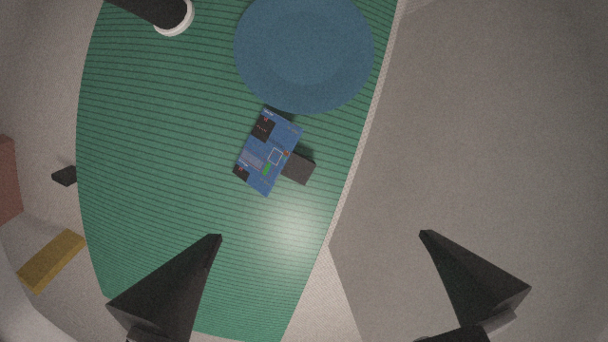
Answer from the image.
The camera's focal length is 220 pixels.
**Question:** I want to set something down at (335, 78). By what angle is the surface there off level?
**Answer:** Roughly 16°.

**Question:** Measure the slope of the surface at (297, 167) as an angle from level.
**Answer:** Roughly 0°.

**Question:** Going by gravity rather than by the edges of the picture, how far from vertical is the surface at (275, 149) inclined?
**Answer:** Roughly 61°.

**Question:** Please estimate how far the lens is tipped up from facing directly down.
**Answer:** Roughly 18°.

